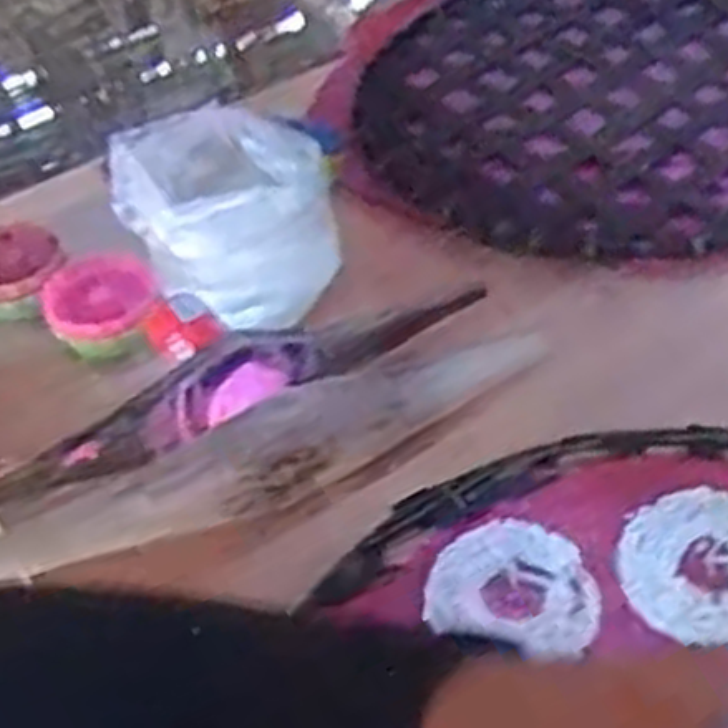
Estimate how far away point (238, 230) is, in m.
0.674
